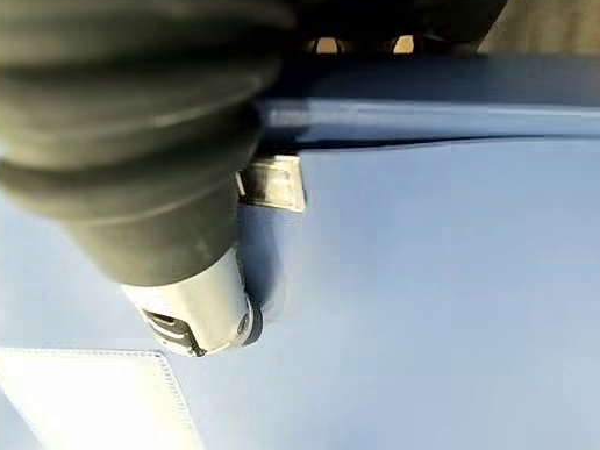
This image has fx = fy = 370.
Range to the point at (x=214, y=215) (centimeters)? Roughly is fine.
7 cm
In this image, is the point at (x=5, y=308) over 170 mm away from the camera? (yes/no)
no
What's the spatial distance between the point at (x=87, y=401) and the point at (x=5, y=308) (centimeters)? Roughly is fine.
5 cm
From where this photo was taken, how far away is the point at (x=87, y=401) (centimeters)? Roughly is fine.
14 cm
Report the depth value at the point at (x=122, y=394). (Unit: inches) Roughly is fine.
5 in
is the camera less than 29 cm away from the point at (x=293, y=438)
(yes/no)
yes
